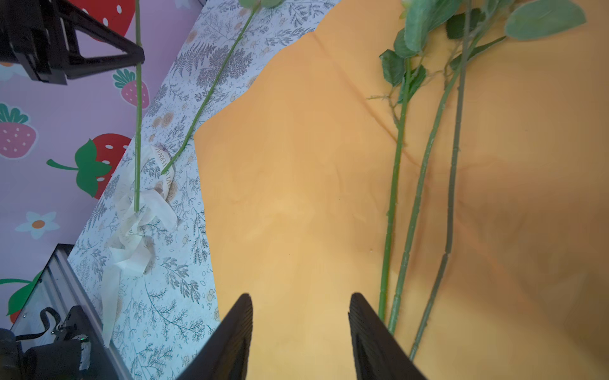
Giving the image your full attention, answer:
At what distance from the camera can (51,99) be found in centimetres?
45.1

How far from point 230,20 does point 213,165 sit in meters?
0.355

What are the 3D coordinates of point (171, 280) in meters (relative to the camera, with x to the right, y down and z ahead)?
(-0.195, 0.135, 0.322)

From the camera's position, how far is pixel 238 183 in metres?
0.322

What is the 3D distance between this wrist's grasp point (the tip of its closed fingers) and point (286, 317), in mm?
159

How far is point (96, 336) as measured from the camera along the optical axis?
35.2 centimetres

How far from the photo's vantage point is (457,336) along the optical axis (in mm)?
167

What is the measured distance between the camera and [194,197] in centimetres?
35.8

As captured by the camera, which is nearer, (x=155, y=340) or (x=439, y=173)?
(x=439, y=173)

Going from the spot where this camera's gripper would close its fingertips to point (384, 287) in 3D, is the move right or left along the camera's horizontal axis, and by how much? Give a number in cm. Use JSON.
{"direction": "right", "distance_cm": 7.8}

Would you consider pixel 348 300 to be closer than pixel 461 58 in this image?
Yes

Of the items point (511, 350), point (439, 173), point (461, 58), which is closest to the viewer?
point (511, 350)

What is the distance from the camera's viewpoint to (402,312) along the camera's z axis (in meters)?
0.188

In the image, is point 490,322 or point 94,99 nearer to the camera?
point 490,322

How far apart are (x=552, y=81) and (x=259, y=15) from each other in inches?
18.54

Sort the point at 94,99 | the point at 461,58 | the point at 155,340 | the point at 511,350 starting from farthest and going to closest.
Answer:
1. the point at 94,99
2. the point at 155,340
3. the point at 461,58
4. the point at 511,350

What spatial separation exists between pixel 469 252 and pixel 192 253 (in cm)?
33.8

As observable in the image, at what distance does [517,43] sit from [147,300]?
1.834ft

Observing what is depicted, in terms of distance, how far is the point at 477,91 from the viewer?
8.50 inches

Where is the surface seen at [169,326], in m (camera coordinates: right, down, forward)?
(-0.182, 0.185, 0.296)

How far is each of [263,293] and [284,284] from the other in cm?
3.0

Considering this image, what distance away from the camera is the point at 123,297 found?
358mm

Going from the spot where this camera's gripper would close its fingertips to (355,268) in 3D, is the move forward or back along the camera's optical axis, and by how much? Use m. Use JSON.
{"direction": "forward", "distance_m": 0.120}

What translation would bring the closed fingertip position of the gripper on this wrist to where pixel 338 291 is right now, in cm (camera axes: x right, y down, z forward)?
(3.9, 5.0, 12.0)

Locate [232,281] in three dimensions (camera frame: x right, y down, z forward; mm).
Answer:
(-88, 116, 273)

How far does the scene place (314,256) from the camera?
23.6 centimetres

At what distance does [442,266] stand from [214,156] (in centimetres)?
34.5
